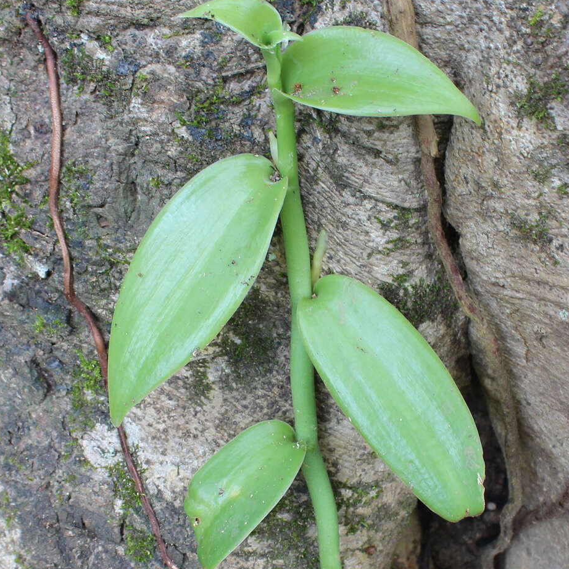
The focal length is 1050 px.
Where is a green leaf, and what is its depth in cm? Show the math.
Location: (192, 273)
Endpoints: (111, 417), (262, 159)
Span in pixels = √((262 - 111)² + (417 - 159)²) = 299 px
Real span ≈ 12.8 cm
Depth = focal length × real span / span in pixels = 1050 × 12.8 / 299 = 44.9 cm
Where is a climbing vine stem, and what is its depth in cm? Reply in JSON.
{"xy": [307, 401], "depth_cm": 51.5}
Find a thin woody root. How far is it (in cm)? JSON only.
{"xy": [83, 306], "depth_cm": 54.9}
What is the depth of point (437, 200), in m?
0.508
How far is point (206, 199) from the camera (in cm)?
45.4
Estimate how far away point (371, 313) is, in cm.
46.4
